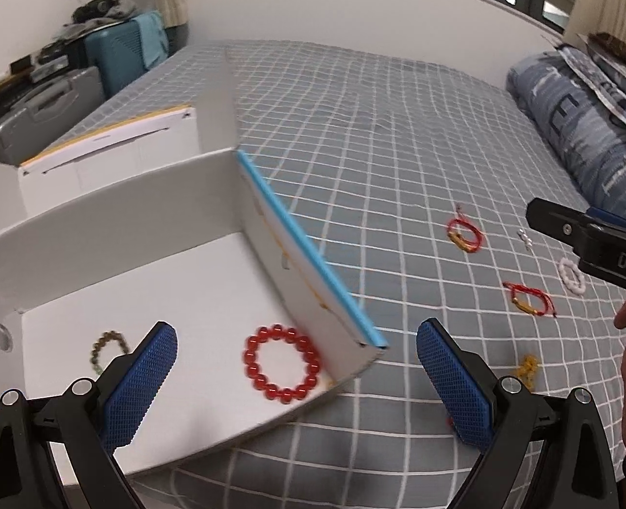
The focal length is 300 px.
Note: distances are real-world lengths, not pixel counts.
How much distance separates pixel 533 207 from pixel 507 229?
0.352m

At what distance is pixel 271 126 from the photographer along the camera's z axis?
59.4 centimetres

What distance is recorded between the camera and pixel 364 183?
0.468 m

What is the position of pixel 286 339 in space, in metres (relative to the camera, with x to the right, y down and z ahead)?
(-0.025, 0.082, 0.279)

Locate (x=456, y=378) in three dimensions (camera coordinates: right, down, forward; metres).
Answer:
(0.046, 0.039, 0.080)

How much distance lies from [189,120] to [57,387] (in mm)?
443

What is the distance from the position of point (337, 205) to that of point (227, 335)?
0.239 m

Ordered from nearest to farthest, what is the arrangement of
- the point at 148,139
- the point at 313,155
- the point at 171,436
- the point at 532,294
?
1. the point at 171,436
2. the point at 532,294
3. the point at 148,139
4. the point at 313,155

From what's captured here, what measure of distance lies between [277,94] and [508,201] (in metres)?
0.629

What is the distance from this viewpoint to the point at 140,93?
701 mm

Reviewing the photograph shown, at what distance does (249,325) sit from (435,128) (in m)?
0.684

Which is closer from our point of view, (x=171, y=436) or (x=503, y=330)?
(x=171, y=436)

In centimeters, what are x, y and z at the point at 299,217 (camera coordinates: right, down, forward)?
(-1.8, -4.9, 39.2)

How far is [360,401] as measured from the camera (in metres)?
0.246

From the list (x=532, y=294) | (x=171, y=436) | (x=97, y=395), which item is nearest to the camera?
(x=97, y=395)

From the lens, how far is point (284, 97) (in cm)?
71.3

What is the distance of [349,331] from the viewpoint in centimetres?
19.5

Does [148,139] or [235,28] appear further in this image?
[235,28]

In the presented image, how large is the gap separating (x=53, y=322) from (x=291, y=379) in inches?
11.06

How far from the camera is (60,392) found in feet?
0.644

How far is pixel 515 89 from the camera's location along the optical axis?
888 mm

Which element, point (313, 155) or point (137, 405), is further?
point (313, 155)

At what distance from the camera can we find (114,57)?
67.2 centimetres
